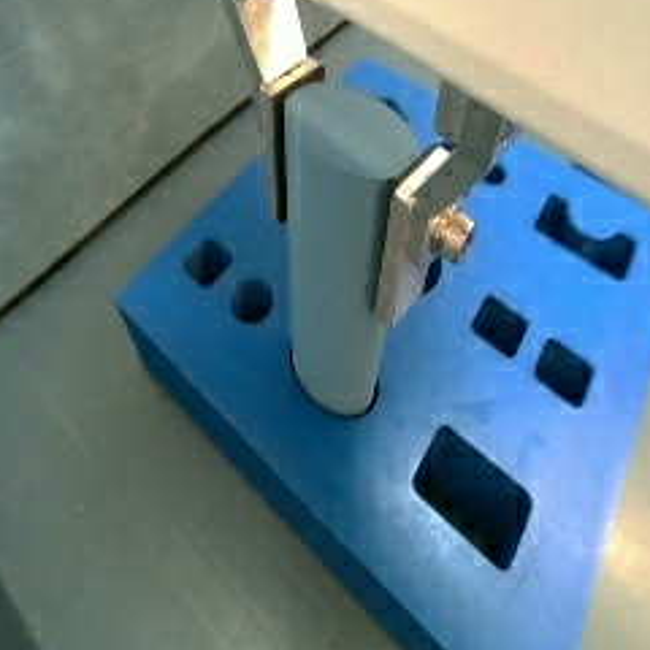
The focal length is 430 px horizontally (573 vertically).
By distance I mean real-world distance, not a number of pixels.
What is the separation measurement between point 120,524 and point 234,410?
0.275 feet

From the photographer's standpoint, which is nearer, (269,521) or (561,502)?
(561,502)

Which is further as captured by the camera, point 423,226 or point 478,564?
point 478,564

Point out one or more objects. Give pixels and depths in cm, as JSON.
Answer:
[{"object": "blue block", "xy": [274, 388], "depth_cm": 19.2}]

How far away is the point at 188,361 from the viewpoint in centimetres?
19.7

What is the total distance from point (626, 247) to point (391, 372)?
156 mm

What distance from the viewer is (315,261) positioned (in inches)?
5.43

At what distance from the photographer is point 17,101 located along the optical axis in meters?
0.270

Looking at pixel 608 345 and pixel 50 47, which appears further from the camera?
pixel 50 47

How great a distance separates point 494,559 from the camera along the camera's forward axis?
0.662 feet

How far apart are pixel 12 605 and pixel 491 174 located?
0.316 m

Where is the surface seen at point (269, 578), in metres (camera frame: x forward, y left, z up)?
(0.201, 0.027, -0.091)

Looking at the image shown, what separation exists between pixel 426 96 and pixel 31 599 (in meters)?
0.320

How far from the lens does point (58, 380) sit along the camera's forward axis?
0.817 ft

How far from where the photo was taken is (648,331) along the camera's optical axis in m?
0.211

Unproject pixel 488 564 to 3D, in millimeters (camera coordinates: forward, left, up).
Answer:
(160, -62, -68)

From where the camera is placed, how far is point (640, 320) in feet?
0.701

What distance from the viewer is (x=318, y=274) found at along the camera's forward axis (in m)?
0.141
